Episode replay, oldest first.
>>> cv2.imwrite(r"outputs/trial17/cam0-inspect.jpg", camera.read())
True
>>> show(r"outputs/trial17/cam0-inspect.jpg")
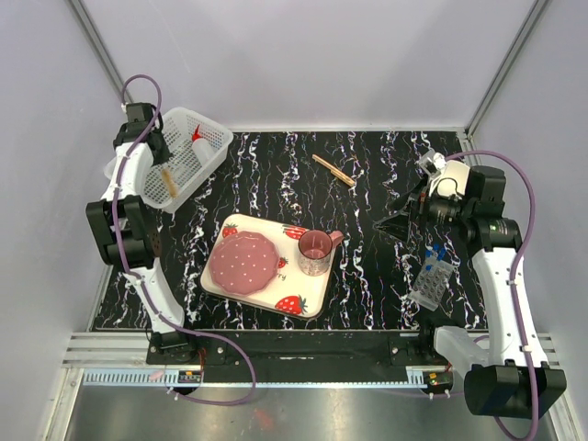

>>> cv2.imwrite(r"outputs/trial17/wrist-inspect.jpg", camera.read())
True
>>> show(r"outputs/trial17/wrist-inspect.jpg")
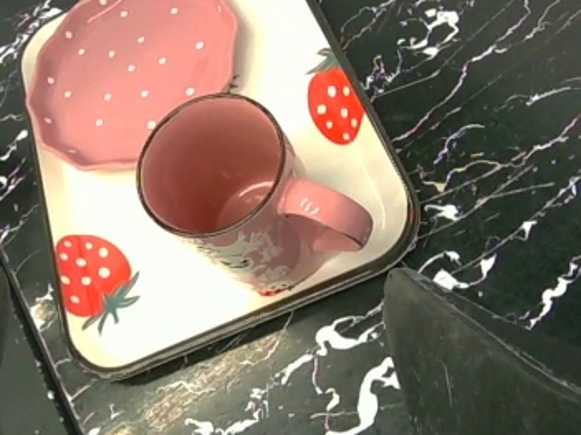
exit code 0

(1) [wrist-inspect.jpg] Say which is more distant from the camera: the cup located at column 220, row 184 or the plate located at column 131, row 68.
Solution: The plate
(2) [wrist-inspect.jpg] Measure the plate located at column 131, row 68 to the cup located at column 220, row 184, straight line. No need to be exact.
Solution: 19 cm
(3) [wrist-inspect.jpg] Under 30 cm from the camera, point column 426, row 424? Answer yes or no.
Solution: Yes
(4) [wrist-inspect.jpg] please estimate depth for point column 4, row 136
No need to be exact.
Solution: 57 cm
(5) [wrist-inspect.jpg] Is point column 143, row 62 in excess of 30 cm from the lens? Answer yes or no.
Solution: Yes
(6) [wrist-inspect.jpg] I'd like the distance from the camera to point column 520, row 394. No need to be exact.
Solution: 9 cm
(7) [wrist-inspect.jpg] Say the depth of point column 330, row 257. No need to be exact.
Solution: 43 cm
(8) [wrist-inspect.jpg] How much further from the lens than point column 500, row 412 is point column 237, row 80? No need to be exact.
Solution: 42 cm
